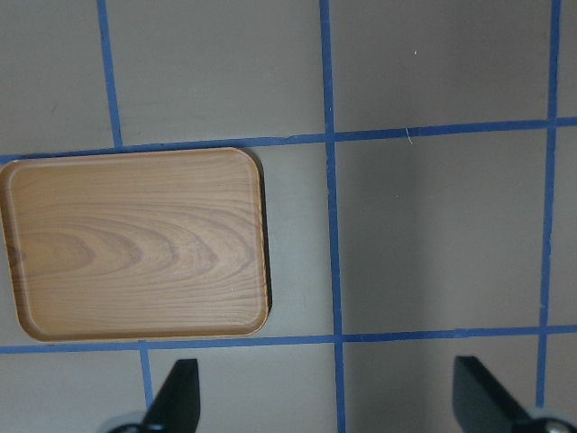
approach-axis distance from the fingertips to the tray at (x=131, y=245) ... 340 millimeters
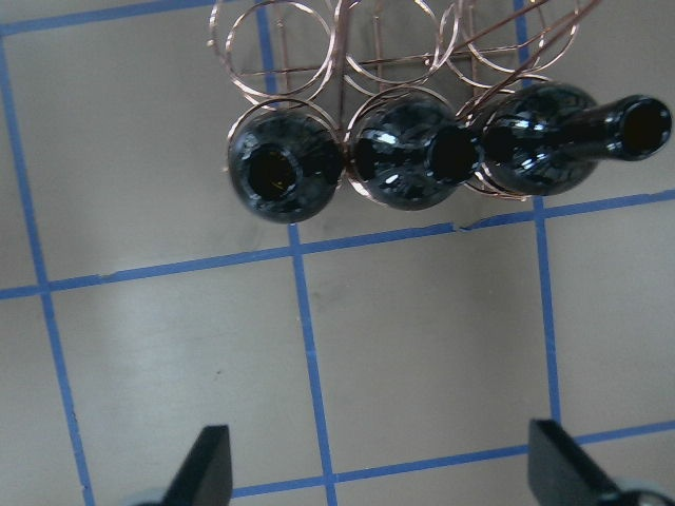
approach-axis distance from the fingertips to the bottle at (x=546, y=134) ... 137 millimeters
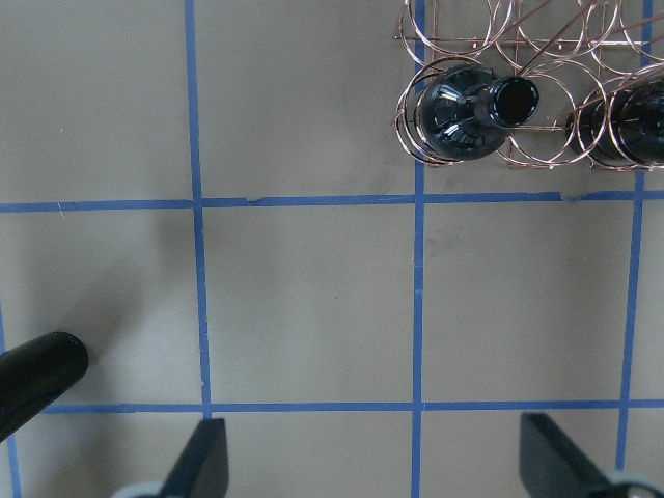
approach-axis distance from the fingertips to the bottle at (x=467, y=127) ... 201 millimeters
